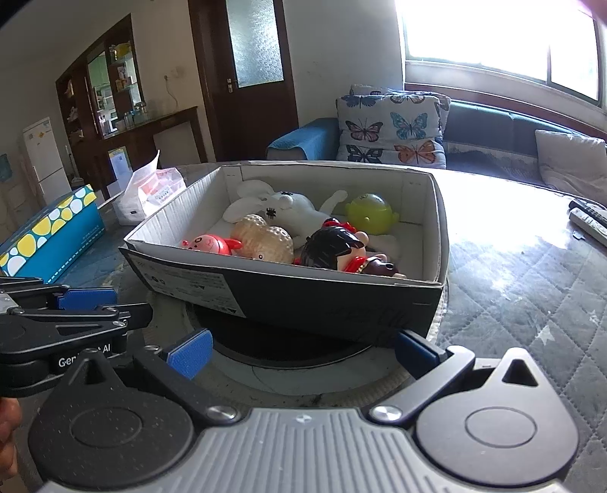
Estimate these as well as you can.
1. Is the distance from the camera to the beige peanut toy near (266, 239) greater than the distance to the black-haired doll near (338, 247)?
yes
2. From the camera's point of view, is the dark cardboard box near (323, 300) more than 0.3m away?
no
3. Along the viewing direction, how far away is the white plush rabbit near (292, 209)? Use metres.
Roughly 0.293m from the viewpoint.
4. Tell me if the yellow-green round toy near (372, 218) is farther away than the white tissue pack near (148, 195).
no
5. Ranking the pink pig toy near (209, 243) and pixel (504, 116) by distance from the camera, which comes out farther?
Pixel (504, 116) is farther.
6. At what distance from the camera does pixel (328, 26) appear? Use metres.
Close to 1.401m.
